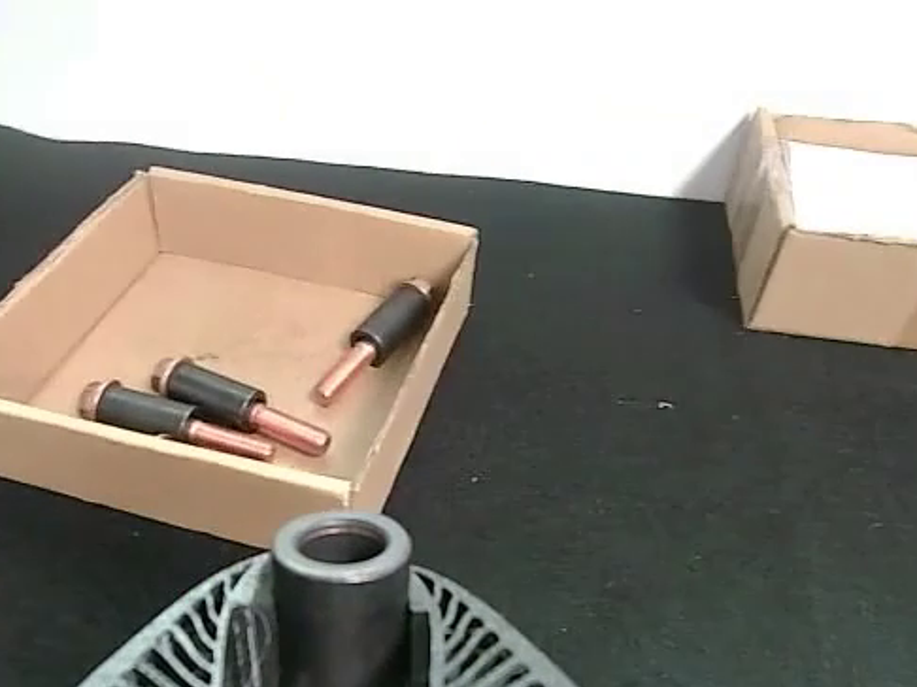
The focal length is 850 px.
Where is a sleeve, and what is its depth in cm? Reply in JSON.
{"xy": [336, 652], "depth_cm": 11.8}
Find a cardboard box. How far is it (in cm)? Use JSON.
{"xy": [108, 455], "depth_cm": 28.6}
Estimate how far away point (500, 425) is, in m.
0.343
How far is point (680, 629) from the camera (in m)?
0.276
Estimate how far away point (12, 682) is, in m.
0.272
